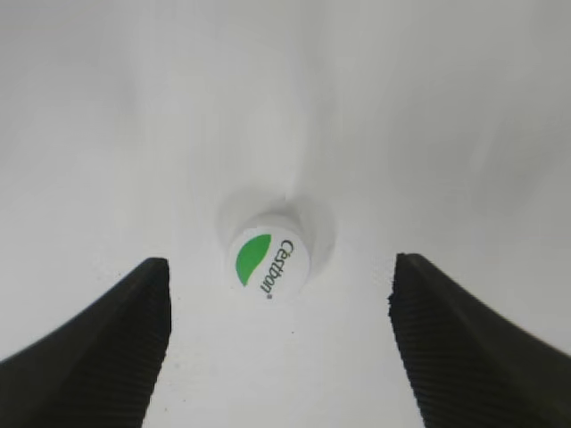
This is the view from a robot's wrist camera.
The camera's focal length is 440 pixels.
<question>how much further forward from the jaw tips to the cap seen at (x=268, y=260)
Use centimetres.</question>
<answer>Something like 2.9 cm.</answer>
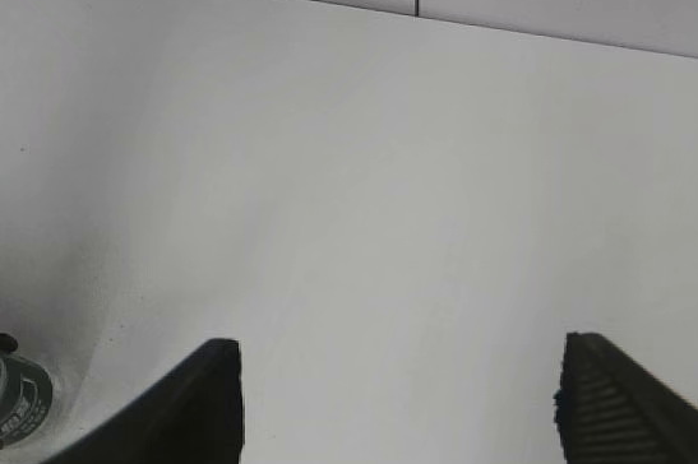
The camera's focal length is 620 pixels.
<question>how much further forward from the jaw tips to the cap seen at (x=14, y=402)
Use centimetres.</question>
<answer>Something like 21.0 cm.</answer>
